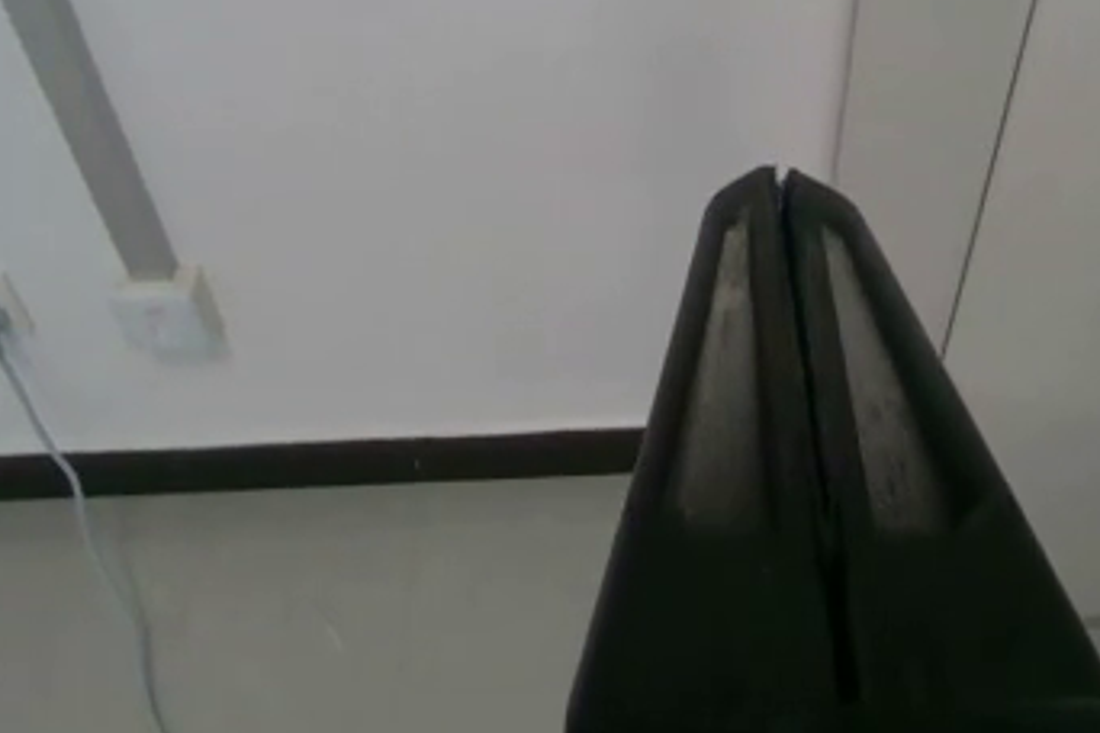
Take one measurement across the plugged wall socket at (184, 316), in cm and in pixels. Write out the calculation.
True size: about 8.4 cm
Edge pixels: (124, 332), (218, 308)
Size in the image = sqrt((218 - 124)^2 + (332 - 308)^2) = 97 px
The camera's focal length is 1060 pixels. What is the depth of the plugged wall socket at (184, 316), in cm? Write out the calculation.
Depth = focal length * true size / size in the image = 1060 * 8.4 / 97 = 91.8 cm
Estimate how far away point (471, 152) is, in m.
0.876
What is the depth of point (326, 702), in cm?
99.9
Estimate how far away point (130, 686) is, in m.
1.005
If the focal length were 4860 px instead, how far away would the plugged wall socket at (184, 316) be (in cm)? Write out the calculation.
Depth = focal length * true size / size in the image = 4860 * 8.4 / 97 = 420.9 cm
